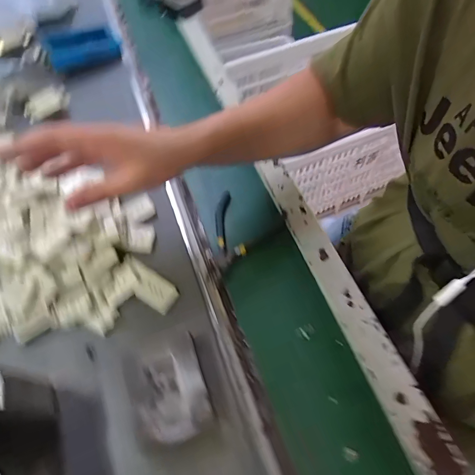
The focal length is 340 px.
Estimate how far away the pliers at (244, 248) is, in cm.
43.7
